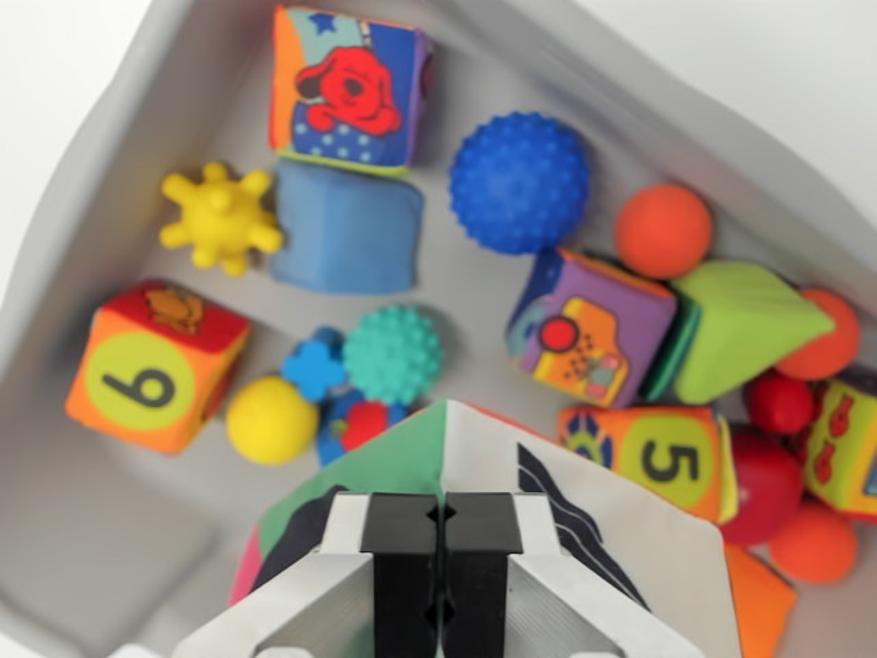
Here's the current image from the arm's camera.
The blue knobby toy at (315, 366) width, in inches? Around 1.8 inches.
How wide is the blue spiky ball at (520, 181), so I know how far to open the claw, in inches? Around 3.2 inches.
